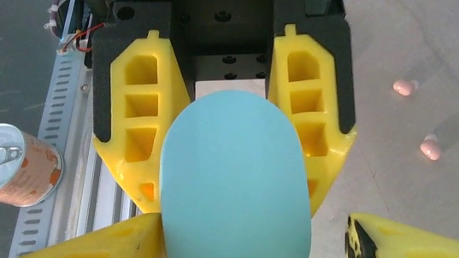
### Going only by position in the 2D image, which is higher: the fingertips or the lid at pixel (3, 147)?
the lid at pixel (3, 147)

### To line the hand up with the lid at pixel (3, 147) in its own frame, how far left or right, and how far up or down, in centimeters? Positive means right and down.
[-25.4, 11.5]

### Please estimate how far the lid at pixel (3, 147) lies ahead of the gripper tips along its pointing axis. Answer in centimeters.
21.5

